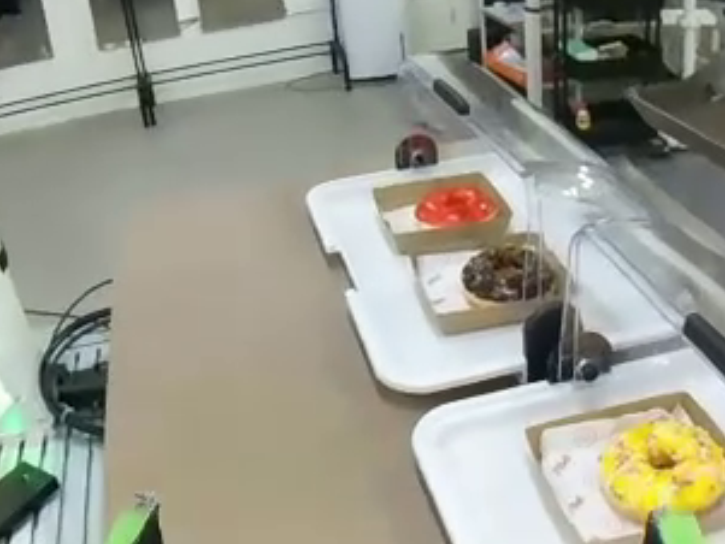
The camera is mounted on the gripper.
The difference in camera distance, the surface at (215,150) minus the surface at (280,323), is 2.50 meters.
The image puts the surface at (193,75) at a depth of 3.98 meters.
The distance of the surface at (193,75) from the surface at (213,10) is about 0.32 meters.
Weighing the surface at (213,10) against the surface at (376,395) for camera distance, the nearer is the surface at (376,395).
The surface at (46,128) has a depth from the camera of 3.94 meters.
Measured point to point, the surface at (46,128) and the surface at (90,152) are 0.53 meters apart.
In camera coordinates, the surface at (90,152) has a depth of 3.57 meters.
A string stretched from the surface at (376,395) to the surface at (215,150) would measure 2.74 meters.
